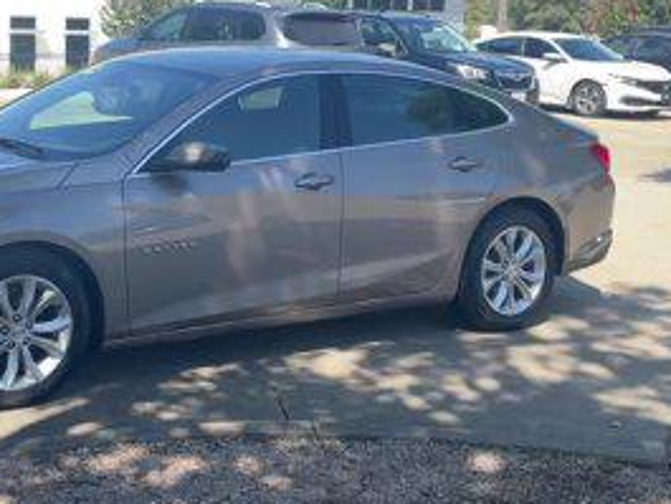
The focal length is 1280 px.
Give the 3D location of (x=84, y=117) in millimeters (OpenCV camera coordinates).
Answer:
(-1260, -675, 6340)

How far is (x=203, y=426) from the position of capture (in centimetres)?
542

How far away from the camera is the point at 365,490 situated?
4.85m

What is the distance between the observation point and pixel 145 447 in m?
5.15

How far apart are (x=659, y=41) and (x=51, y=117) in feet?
69.4

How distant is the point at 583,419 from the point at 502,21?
2901 cm

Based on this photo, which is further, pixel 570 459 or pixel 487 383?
pixel 487 383

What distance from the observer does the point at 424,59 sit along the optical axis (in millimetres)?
18842

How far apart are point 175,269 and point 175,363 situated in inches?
27.1

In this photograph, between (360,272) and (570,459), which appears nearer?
(570,459)

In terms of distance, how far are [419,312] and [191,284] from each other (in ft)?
6.90

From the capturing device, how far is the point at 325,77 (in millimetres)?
6584

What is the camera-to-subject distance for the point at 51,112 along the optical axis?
655cm

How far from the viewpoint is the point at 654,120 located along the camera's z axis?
22.7 meters

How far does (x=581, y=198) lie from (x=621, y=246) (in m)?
2.70

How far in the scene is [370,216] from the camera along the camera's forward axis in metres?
6.51

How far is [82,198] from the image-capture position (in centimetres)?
555

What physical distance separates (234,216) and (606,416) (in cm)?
189

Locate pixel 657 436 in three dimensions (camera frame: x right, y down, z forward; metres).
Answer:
(1.35, 0.78, 5.66)

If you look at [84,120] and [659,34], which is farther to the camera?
[659,34]

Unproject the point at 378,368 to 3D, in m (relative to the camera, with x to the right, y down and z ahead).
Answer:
(0.21, 0.57, 6.43)

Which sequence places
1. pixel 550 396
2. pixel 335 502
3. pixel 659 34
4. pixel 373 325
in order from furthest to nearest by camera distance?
pixel 659 34 > pixel 373 325 > pixel 550 396 > pixel 335 502

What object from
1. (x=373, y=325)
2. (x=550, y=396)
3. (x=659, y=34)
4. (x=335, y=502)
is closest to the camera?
(x=335, y=502)
